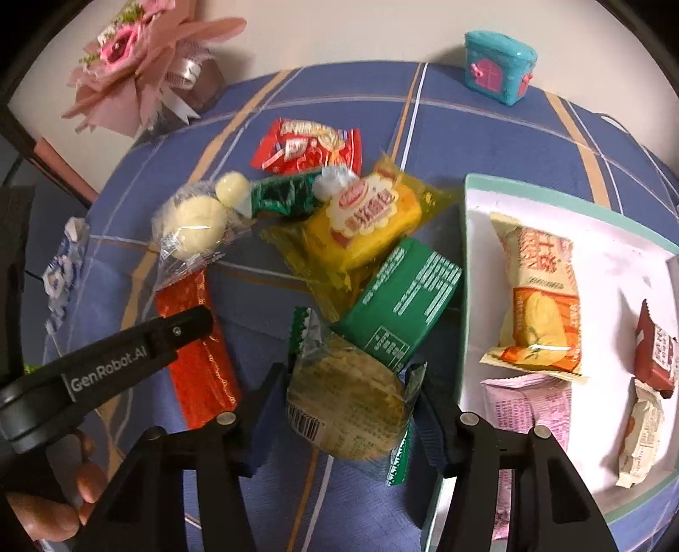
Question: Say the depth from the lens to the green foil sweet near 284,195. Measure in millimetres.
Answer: The camera is 154 millimetres from the green foil sweet near 284,195.

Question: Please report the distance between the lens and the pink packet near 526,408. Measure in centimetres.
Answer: 9.1 centimetres from the camera.

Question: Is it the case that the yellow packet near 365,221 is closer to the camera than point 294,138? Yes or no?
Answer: yes

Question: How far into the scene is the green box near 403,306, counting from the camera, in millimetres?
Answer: It's 128 millimetres away.

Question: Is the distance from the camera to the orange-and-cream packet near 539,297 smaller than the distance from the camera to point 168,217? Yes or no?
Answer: yes

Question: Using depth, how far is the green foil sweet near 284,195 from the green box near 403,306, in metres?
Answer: Somewhere around 0.100 metres.

